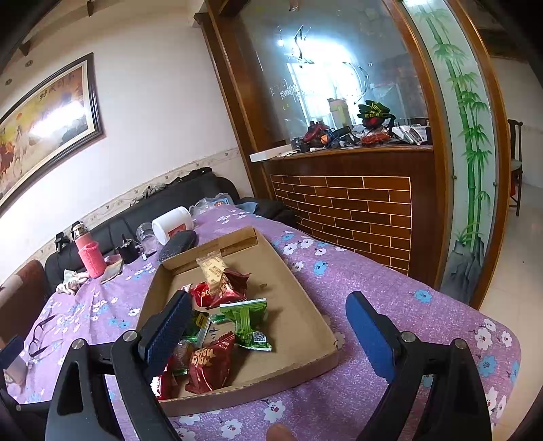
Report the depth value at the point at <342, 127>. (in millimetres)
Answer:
918 mm or so.
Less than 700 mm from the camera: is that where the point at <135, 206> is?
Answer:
No
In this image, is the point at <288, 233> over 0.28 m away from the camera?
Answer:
Yes
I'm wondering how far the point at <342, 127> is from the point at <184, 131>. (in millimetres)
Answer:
I get 1360 mm.
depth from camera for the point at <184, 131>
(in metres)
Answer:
The depth is 1.582 m.
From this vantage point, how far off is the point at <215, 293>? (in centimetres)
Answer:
The camera is 26.7 cm from the point at <215, 293>.
